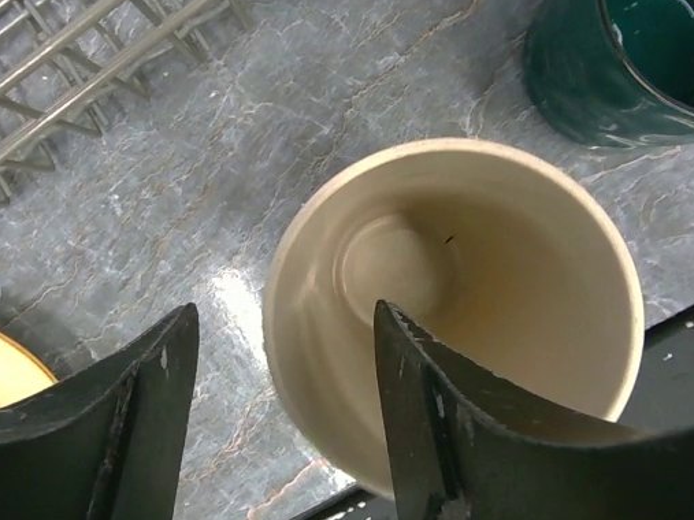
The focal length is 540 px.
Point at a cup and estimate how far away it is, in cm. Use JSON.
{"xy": [534, 289], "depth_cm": 16.4}
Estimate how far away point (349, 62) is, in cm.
24.9
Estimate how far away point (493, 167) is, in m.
0.13
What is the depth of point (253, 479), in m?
0.27
